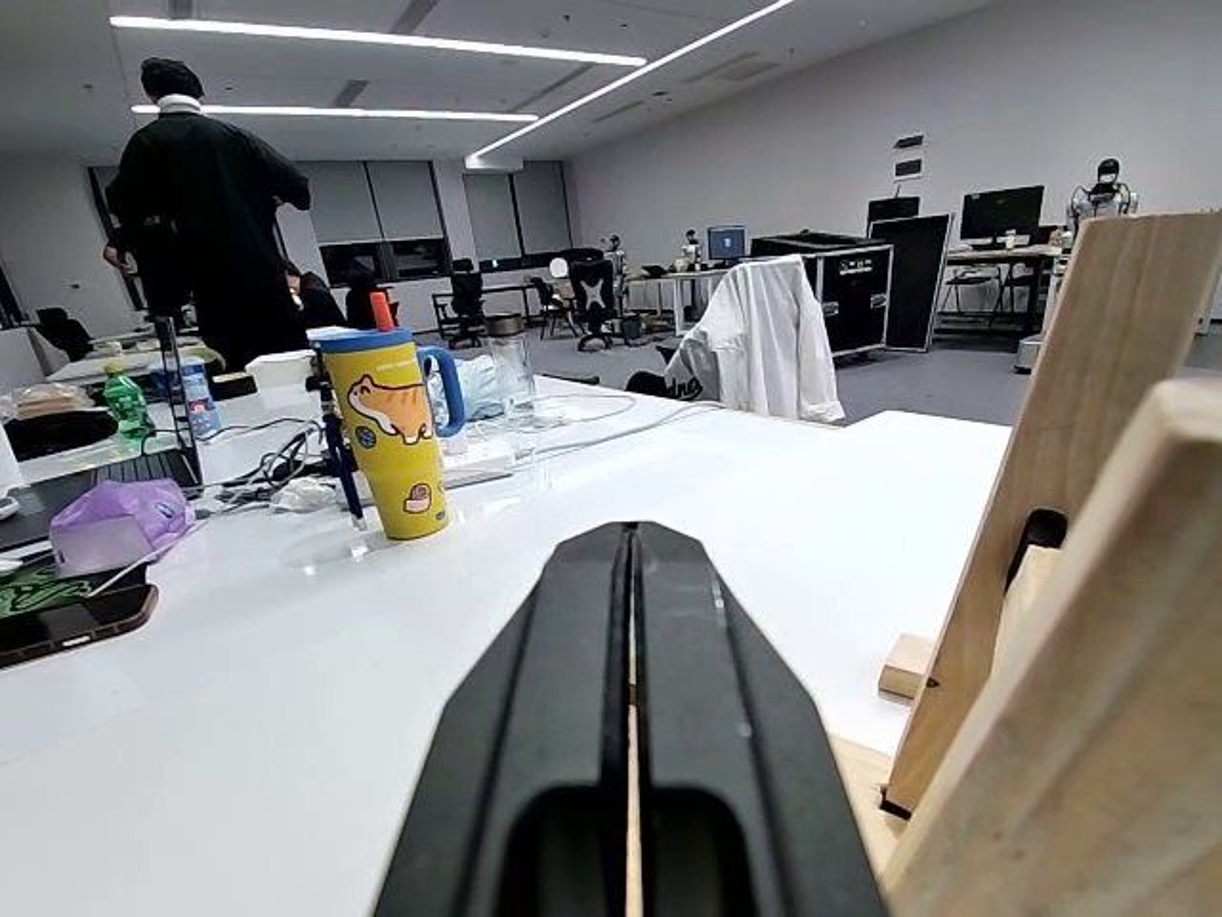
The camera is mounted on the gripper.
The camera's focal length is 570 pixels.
Input: How far does the yellow cup extend at its longest?
Output: Around 20.6 cm
